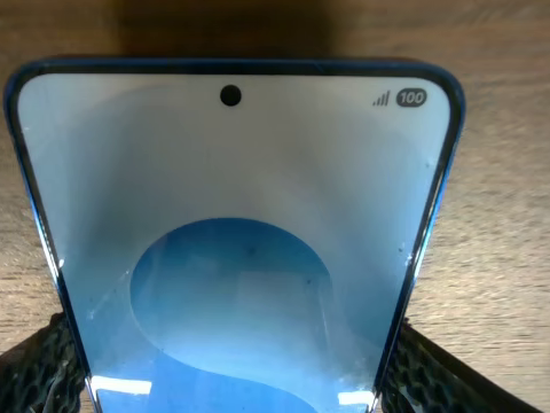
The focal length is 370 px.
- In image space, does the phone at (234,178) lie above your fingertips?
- yes
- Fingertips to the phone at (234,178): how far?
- 48 mm
